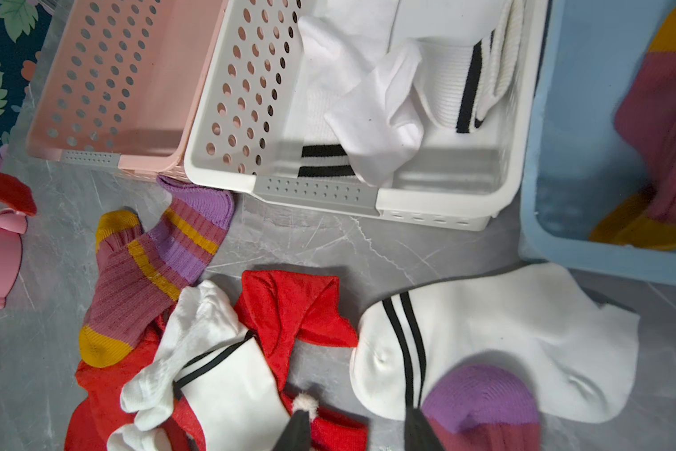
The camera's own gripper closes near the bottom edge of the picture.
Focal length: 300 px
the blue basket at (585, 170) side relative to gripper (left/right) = right
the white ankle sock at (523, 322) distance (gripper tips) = 15 cm
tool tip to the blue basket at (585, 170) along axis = 14 cm
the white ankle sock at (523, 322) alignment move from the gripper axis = 11 cm right, 3 cm down
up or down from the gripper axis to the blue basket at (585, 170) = up
